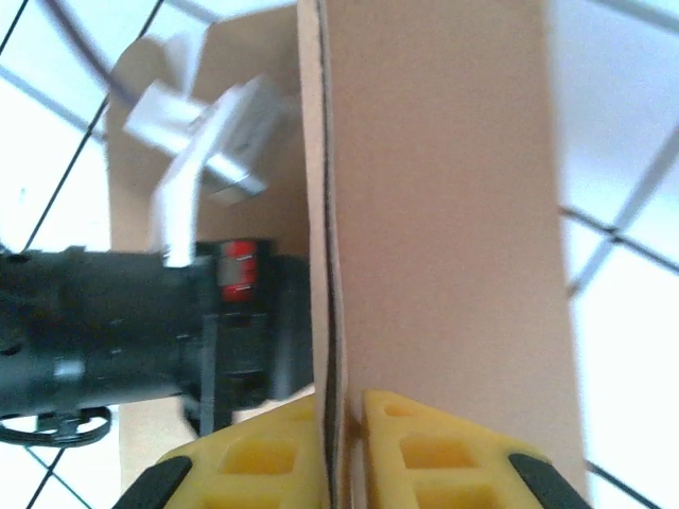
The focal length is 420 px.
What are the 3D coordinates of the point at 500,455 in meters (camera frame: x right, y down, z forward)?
(0.024, 0.030, 0.062)

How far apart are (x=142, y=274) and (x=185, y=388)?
0.043 meters

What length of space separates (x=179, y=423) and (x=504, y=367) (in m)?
0.188

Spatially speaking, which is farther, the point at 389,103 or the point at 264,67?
the point at 264,67

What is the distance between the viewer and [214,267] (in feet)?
0.467

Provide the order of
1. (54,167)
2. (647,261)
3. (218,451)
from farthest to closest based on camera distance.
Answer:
(54,167)
(647,261)
(218,451)

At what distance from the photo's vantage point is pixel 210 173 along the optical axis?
6.34 inches

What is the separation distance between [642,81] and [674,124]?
0.026 meters

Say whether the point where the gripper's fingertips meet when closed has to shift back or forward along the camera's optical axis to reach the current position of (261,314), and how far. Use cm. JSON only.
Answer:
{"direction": "forward", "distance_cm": 5.1}

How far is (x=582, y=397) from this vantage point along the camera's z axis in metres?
0.201

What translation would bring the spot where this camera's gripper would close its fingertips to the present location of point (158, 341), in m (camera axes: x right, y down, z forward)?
(-0.062, -0.007, 0.046)

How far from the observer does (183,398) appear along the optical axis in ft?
0.497

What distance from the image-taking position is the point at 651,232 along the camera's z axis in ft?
0.647

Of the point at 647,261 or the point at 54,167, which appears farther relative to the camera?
the point at 54,167

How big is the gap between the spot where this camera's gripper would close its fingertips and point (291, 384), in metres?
0.066

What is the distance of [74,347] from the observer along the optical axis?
5.02 inches

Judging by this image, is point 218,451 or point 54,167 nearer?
point 218,451

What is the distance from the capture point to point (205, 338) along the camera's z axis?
13.4 centimetres

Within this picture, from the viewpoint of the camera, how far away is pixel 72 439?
149 mm

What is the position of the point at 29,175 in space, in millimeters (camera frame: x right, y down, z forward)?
(-212, -57, 284)

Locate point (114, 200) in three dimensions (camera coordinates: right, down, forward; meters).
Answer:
(-0.145, -0.037, 0.267)

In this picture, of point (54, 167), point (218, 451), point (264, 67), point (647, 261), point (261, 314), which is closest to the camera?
point (218, 451)

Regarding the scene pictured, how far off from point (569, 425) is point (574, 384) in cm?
2.0

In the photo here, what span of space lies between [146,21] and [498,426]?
316mm

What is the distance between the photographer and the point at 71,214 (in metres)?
0.274

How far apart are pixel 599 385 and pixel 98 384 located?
214 millimetres

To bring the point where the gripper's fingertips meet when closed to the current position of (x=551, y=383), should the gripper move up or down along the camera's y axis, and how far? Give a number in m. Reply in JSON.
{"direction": "down", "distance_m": 0.026}
